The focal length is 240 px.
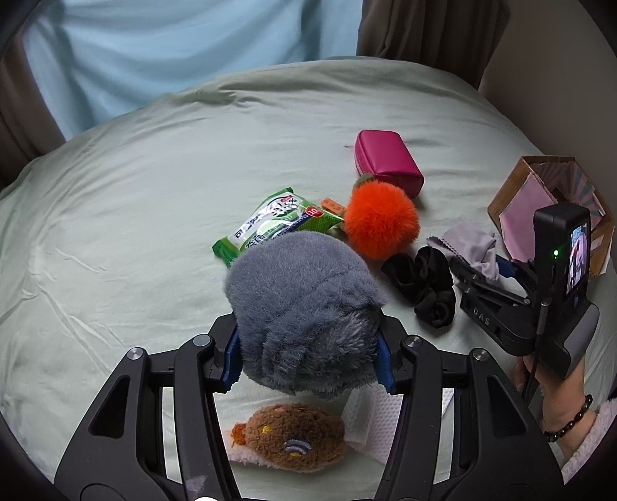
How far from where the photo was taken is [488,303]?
0.152 meters

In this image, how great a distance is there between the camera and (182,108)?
1.346 ft

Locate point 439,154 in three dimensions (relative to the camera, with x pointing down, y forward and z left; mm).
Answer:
(-135, 328, -213)

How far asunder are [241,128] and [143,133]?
0.755 ft

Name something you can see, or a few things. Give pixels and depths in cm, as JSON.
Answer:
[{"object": "fluffy grey plush toy", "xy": [304, 292], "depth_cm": 9.1}, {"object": "brown plush toy", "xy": [297, 435], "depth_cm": 10.9}, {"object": "green wipes pack", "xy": [269, 227], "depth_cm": 20.2}, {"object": "bed", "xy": [115, 231], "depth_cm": 23.6}]

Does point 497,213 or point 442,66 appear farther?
point 442,66

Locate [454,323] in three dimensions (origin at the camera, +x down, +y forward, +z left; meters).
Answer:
(0.084, 0.189, -0.141)

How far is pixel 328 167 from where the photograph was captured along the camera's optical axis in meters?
0.300

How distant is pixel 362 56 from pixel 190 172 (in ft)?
2.192

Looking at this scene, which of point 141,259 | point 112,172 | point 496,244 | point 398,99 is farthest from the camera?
point 398,99

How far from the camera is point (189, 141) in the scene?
1.113 feet

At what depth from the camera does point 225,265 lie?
220mm

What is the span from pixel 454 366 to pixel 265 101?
48.1 cm

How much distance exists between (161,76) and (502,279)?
103.0cm

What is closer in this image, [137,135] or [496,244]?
[496,244]

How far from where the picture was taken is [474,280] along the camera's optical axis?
175 mm

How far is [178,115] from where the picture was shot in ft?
1.291

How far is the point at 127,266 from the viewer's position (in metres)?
0.211
